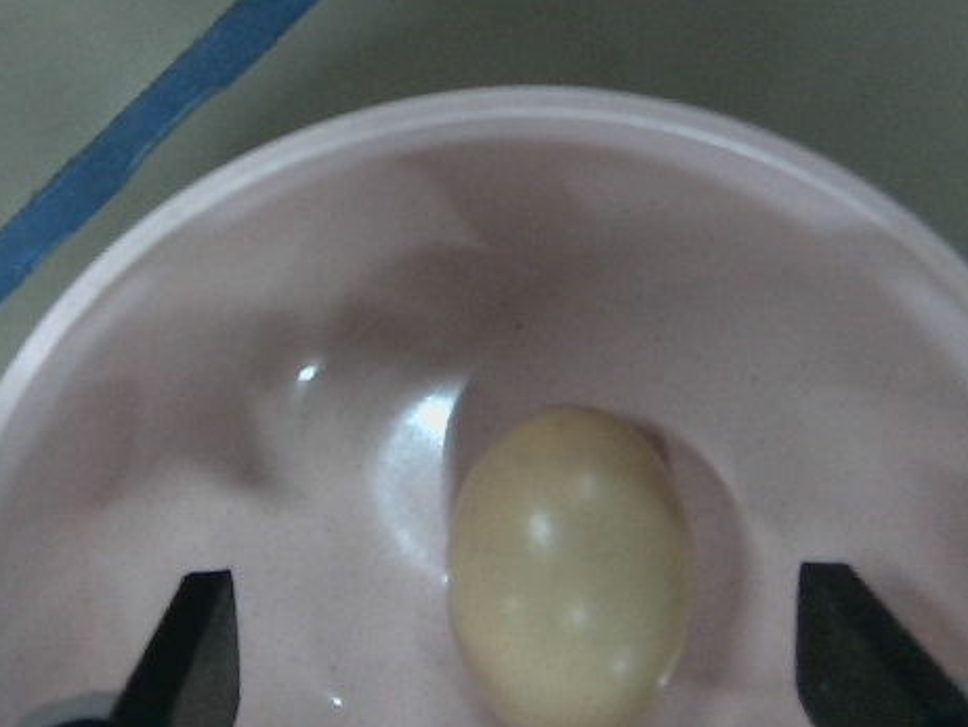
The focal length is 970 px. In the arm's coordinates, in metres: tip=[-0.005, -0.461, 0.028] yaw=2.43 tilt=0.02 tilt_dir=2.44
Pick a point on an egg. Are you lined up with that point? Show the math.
Egg: pixel (570, 572)
Going straight down, the gripper lands at: (507, 589)
Error right in the image ≈ 0.011 m
Error up in the image ≈ 0.003 m
Image right, in the arm's axes = (cos(yaw), sin(yaw)) = (cos(2.43), sin(2.43)) = (-0.757, 0.653)
Image up, in the arm's axes = (-sin(yaw), cos(yaw)) = (-0.653, -0.757)
Move = error right * image right + error up * image up = 0.011 * (-0.757, 0.653) + 0.003 * (-0.653, -0.757) = (-0.010, 0.005) m
Goal = tip + move = (-0.005, -0.461) + (-0.010, 0.005) = (-0.015, -0.456) m
Distance to move = sqrt((-0.010)^2 + 0.005^2) = 0.011 m
Lined up (within 0.02 m)? 0.011 < 0.02, so yes
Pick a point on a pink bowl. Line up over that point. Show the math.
Pink bowl: pixel (263, 393)
Going straight down, the gripper lands at: (507, 589)
Error right in the image ≈ -0.041 m
Error up in the image ≈ 0.032 m
Image right, in the arm's axes = (cos(yaw), sin(yaw)) = (cos(2.43), sin(2.43)) = (-0.757, 0.653)
Image up, in the arm's axes = (-sin(yaw), cos(yaw)) = (-0.653, -0.757)
Move = error right * image right + error up * image up = -0.041 * (-0.757, 0.653) + 0.032 * (-0.653, -0.757) = (0.010, -0.051) m
Goal = tip + move = (-0.005, -0.461) + (0.010, -0.051) = (0.005, -0.512) m
Distance to move = sqrt(0.010^2 + (-0.051)^2) = 0.052 m
Lined up to begin with (within 0.02 m)? 0.052 >= 0.02, so no
